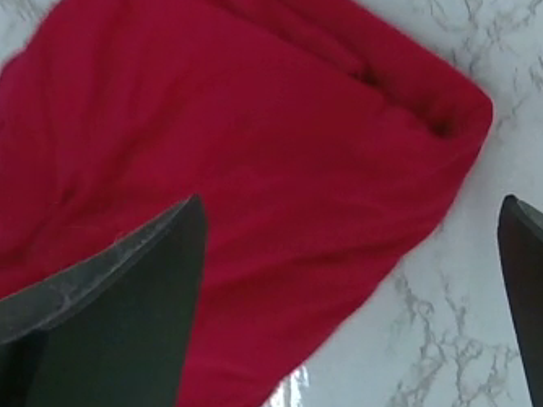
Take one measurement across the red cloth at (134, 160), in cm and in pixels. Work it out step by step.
Real size ≈ 22.6 cm
Opposite edges: (2, 74), (358, 305)
Apparent size = √((358 − 2)² + (305 − 74)²) = 424 px
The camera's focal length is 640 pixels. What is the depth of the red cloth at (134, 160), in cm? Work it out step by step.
Depth = focal length × real size / apparent size = 640 × 22.6 / 424 = 34.1 cm
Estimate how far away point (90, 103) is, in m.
0.316
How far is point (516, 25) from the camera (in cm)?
32.4
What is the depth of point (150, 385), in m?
0.111
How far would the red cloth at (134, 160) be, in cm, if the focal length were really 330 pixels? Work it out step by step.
Depth = focal length × real size / apparent size = 330 × 22.6 / 424 = 17.6 cm
